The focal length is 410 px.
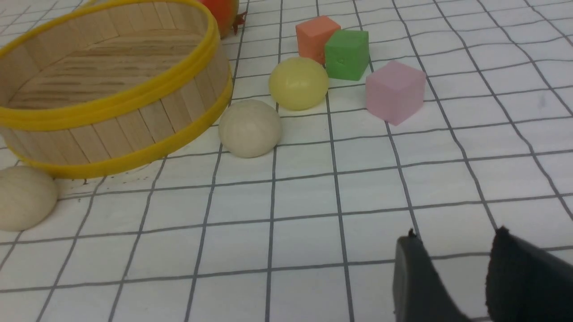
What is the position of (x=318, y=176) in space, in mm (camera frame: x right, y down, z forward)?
(18, 6, 308)

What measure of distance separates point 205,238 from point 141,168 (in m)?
0.108

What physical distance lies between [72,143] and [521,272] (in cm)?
32.6

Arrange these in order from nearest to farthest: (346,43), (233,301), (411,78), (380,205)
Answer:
(233,301) → (380,205) → (411,78) → (346,43)

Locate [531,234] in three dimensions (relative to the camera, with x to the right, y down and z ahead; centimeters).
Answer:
(14.6, 4.1, 25.2)

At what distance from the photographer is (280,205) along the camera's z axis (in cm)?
29.1

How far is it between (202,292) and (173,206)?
8.2 cm

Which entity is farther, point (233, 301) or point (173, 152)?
point (173, 152)

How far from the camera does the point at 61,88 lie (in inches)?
16.00

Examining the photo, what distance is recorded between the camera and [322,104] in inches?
14.95

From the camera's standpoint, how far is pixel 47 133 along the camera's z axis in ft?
1.034

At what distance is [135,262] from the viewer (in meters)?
0.277

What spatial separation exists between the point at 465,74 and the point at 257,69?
8.26 inches

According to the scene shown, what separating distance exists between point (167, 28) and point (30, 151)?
7.87 inches

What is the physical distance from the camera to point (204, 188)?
1.029ft

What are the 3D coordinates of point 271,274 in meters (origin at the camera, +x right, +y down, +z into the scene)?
(-0.014, 0.066, 0.252)

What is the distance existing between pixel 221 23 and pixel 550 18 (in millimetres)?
354

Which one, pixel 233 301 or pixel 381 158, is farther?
pixel 381 158

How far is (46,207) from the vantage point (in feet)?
1.040

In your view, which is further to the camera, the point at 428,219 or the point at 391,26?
the point at 391,26

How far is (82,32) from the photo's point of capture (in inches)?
17.82

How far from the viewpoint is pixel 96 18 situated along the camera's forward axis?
454 mm

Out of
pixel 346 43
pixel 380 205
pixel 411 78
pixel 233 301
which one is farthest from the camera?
pixel 346 43
